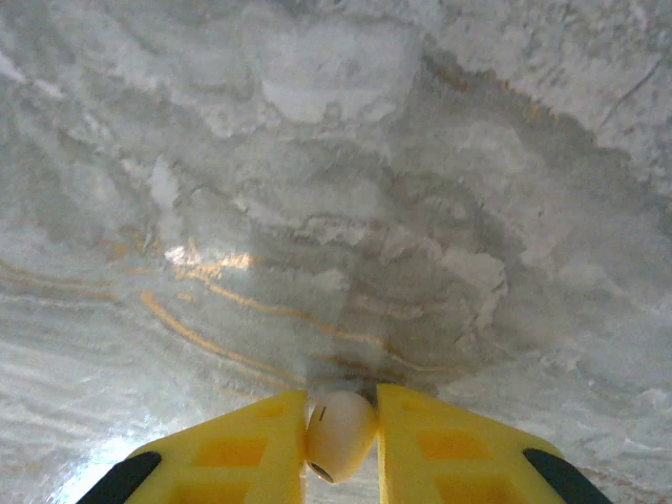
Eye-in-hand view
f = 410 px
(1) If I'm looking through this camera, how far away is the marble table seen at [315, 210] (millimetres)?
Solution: Approximately 75 millimetres.
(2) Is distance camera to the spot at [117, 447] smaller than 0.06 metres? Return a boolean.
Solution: False
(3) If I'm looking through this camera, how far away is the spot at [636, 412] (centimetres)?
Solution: Approximately 9.0 centimetres.
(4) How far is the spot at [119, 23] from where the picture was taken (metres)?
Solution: Approximately 0.063 metres.
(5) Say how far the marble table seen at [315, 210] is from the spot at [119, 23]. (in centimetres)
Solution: Approximately 4.3 centimetres.
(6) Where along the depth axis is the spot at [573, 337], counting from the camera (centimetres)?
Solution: Approximately 8.2 centimetres.
